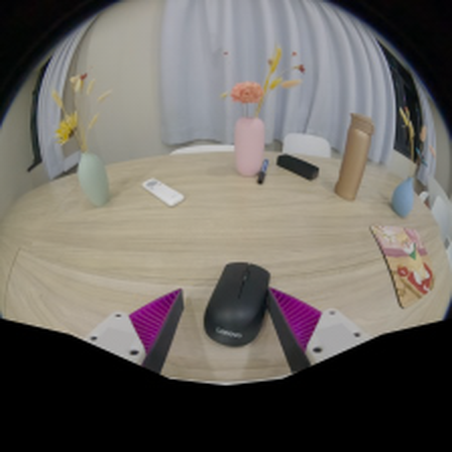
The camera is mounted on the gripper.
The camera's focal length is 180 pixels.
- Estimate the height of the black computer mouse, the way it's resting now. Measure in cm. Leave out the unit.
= 4.6
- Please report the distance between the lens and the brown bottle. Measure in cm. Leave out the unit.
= 25.0
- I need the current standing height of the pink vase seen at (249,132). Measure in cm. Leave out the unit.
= 14.1
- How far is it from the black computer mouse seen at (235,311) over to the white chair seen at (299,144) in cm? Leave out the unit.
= 99.1
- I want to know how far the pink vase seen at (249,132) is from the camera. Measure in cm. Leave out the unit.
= 34.6
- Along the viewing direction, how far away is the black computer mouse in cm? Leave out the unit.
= 13.9
